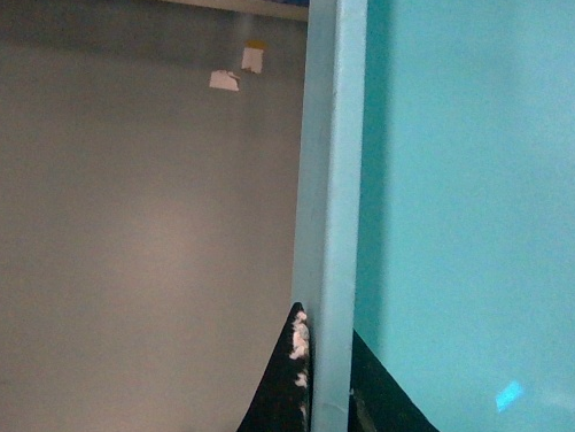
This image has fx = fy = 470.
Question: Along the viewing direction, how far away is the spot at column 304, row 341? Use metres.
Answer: About 0.078 m.

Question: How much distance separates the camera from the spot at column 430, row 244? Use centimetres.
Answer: About 15.8 cm.

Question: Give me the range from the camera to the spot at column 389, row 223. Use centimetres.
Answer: About 15.7 cm.

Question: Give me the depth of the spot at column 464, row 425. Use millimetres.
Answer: About 154 mm.

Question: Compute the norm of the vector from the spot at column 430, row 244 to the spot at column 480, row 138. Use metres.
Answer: About 0.043 m.

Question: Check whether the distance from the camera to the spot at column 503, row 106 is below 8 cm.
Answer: No.

